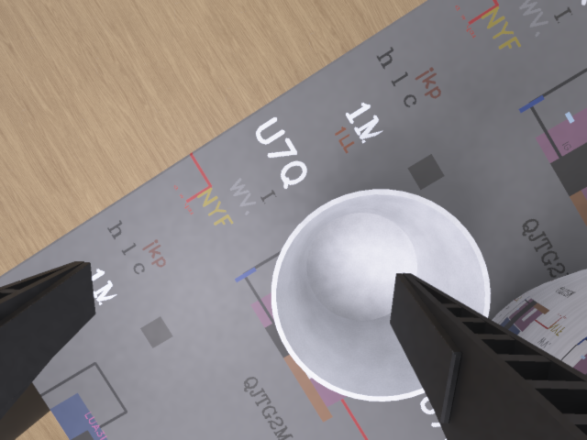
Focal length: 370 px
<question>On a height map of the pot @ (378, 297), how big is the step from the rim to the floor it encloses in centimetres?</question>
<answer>7</answer>
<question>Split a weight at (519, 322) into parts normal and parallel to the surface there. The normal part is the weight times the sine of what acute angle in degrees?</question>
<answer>15</answer>
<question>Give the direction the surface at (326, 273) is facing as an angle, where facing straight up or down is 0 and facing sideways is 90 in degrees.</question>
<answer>0</answer>
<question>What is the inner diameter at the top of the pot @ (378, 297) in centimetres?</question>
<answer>10</answer>
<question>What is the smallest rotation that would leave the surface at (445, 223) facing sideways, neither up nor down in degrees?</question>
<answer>10</answer>
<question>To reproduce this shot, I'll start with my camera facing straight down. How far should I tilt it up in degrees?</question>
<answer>6</answer>
